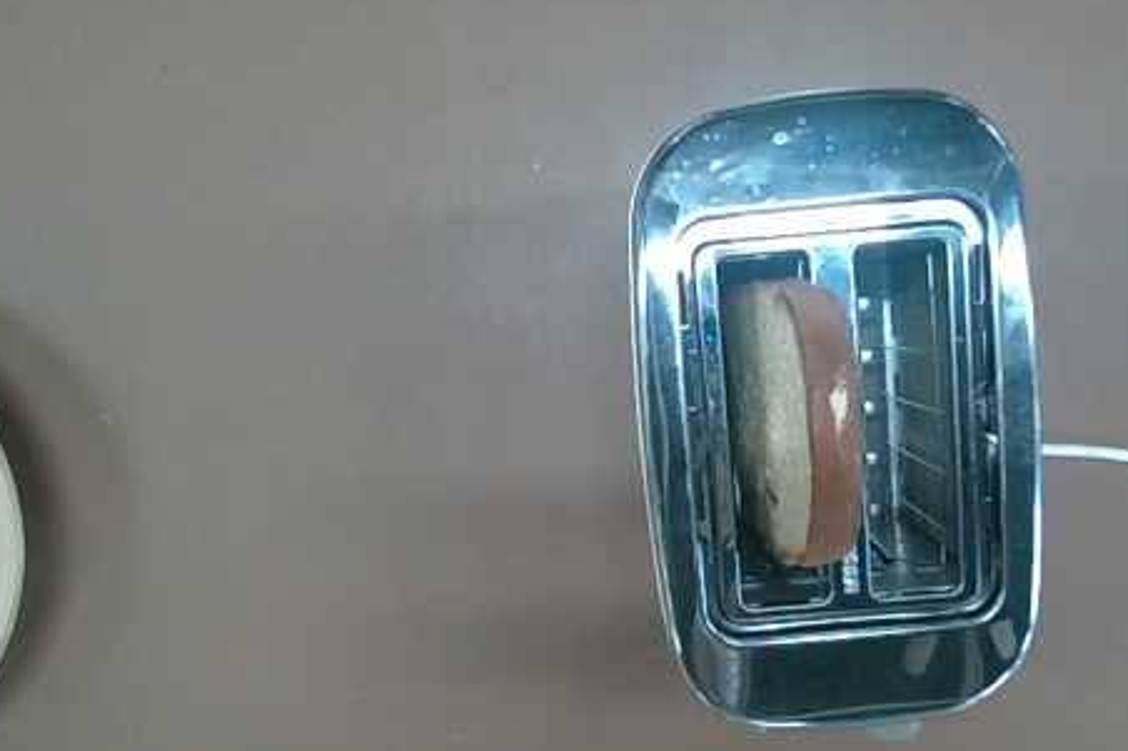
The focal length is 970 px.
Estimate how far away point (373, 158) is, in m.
0.54
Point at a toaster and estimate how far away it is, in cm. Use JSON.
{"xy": [877, 195], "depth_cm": 35.8}
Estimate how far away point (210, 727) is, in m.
0.59
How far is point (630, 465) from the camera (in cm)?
56.3
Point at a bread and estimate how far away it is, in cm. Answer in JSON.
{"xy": [787, 338], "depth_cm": 33.5}
